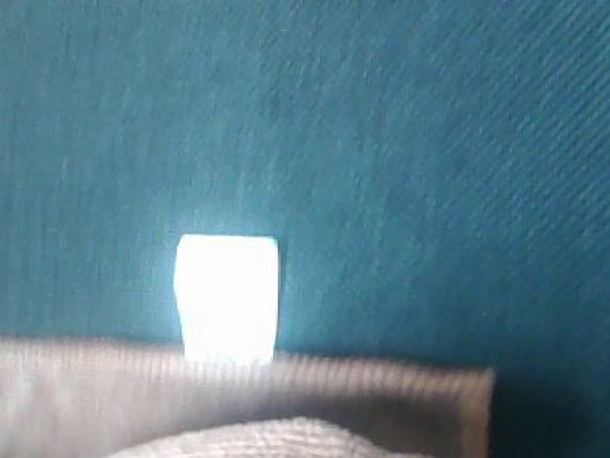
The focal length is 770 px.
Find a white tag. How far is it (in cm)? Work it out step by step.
Location: (224, 272)
Endpoints: (224, 360), (228, 236)
Size in the image = sqrt((228 - 224)^2 + (360 - 236)^2) = 124 px
True size ≈ 2.7 cm
Distance from the camera = focal length * true size / size in the image = 770 * 2.7 / 124 = 16.8 cm
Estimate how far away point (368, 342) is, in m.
0.157
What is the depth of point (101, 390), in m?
0.180
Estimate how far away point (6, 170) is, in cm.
19.3
